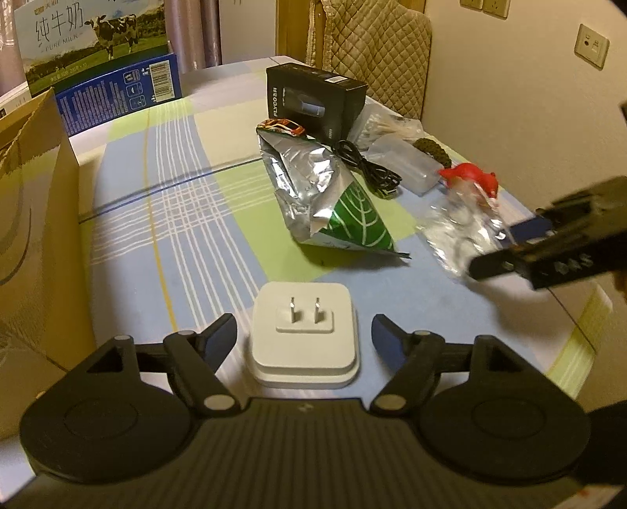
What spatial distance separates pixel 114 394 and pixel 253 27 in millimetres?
995

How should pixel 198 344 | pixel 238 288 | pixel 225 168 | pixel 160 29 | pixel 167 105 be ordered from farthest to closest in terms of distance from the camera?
pixel 167 105
pixel 160 29
pixel 225 168
pixel 238 288
pixel 198 344

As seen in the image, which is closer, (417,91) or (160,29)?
(160,29)

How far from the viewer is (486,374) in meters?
0.063

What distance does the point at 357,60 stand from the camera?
66.0cm

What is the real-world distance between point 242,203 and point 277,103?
0.568 feet

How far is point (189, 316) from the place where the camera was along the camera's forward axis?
18.8 cm

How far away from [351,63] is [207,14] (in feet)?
3.027

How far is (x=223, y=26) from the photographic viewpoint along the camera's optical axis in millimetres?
1030

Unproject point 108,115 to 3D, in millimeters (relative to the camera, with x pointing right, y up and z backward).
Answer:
(-353, 237, -396)

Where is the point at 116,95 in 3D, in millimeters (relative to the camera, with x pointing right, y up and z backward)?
(-330, 265, -379)

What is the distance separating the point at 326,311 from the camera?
160 mm

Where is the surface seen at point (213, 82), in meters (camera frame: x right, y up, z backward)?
(-0.186, 0.335, -0.503)

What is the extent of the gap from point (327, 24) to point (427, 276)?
26.48 inches

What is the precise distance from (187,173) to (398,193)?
22.8cm

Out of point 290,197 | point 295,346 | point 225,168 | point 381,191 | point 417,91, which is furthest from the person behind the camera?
point 417,91

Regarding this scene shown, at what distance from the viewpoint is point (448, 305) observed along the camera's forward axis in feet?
0.653

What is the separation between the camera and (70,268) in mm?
176

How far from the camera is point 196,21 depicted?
1.001 meters

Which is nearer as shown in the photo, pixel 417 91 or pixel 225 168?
pixel 225 168

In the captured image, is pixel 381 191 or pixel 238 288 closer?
pixel 238 288

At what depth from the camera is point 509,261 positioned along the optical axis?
154 millimetres

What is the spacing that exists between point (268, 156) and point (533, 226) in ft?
0.826
